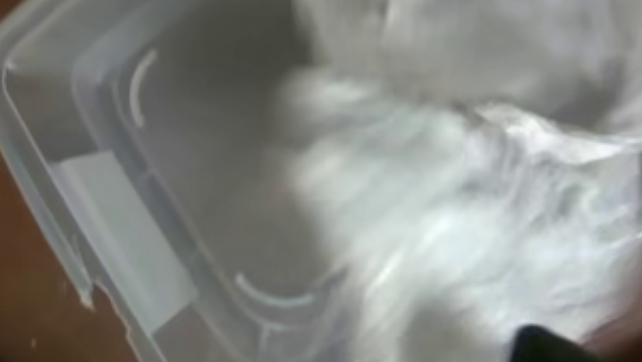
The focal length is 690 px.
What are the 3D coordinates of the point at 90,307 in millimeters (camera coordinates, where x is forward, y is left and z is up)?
(374, 127, -70)

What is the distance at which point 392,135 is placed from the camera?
0.313 metres

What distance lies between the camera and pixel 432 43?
1.037ft

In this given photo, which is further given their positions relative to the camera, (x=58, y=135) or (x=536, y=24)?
(x=536, y=24)

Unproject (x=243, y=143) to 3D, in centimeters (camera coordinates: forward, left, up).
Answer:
(35.1, 4.0, 1.9)

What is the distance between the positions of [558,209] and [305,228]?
0.369 ft

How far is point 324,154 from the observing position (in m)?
0.321

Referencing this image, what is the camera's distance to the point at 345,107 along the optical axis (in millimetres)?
322

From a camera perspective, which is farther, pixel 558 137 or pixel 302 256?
pixel 302 256

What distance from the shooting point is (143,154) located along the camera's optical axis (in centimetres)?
35.7

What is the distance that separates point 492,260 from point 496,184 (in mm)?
37

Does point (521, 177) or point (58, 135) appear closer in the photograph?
point (58, 135)

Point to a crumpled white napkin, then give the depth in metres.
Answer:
(487, 88), 0.315 metres

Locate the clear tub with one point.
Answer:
(126,224)

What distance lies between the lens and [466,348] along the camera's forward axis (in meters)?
0.346

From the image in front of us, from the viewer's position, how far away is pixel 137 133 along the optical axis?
357mm

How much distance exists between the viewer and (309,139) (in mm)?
322

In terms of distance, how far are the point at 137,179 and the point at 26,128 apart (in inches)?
3.50

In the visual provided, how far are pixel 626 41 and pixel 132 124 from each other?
0.233 metres
